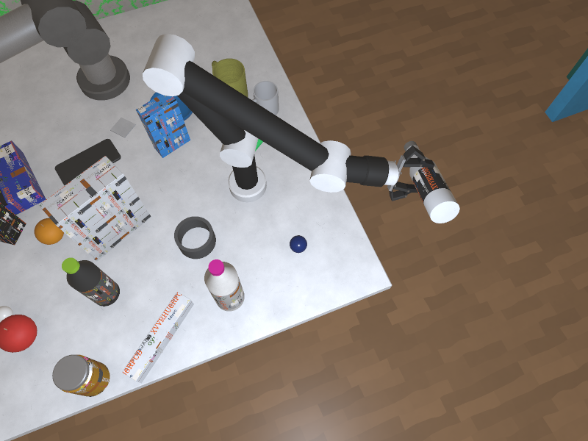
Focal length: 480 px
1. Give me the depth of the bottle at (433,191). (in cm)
96.5
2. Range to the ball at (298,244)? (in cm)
112.9
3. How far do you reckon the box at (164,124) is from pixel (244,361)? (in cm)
99.3
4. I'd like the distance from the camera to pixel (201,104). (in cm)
91.9
